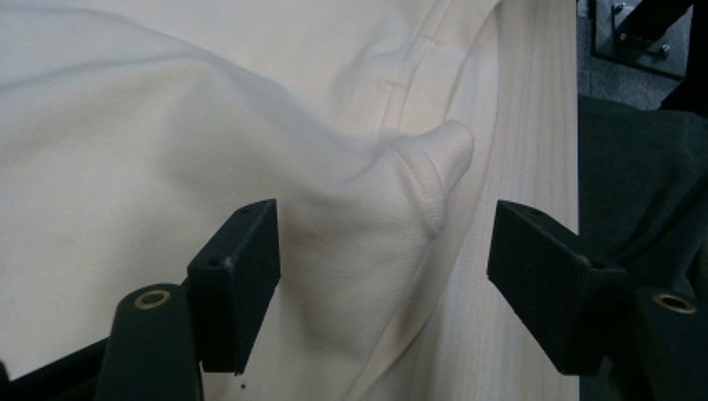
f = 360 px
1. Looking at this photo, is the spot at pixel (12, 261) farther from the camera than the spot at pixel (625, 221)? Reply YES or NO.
NO
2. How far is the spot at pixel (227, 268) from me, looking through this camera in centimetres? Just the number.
6.8
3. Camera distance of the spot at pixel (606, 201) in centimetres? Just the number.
30.2
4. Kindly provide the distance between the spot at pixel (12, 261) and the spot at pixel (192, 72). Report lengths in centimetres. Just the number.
8.5
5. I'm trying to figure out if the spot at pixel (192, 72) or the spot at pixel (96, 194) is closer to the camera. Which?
spot at pixel (96, 194)
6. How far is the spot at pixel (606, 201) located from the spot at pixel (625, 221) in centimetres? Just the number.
2.1
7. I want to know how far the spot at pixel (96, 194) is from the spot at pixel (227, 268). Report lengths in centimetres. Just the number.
8.2
